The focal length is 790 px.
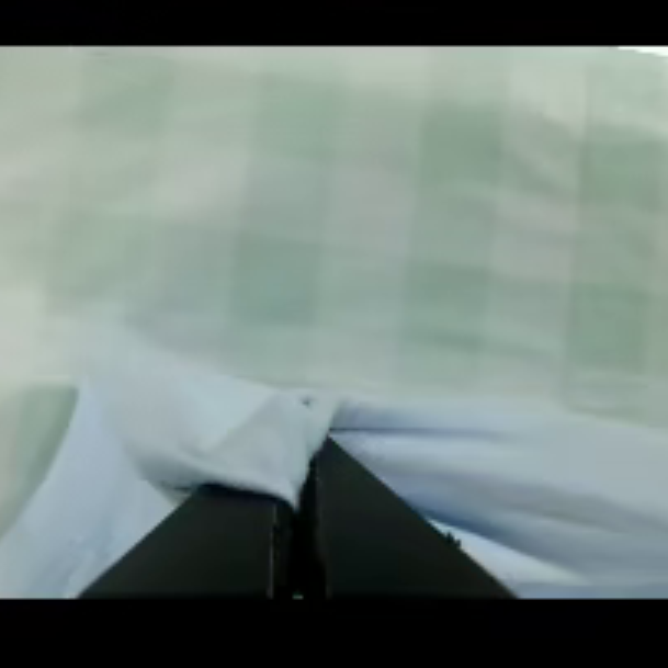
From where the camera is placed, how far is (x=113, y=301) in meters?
0.34

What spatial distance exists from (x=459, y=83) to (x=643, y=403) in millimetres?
170

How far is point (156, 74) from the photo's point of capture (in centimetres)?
35.0

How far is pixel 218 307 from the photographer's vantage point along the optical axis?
34.1 centimetres

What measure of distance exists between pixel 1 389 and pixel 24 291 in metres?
0.04

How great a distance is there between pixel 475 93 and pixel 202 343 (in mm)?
172

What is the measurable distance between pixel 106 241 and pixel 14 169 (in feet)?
0.17

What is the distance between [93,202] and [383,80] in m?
0.14

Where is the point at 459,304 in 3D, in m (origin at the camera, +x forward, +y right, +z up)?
(0.358, 0.056, 0.013)

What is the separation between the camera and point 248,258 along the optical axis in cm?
34.6

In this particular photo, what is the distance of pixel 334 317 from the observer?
34.8cm

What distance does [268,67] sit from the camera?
0.36 m

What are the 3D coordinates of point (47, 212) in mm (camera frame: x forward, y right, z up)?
(336, -123, 52)

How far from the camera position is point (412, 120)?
0.36 metres

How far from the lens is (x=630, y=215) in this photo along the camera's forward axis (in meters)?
0.38

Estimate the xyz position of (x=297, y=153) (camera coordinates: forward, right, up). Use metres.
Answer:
(0.355, -0.016, 0.081)

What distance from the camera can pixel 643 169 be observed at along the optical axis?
0.38 m

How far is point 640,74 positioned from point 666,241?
8.3 cm
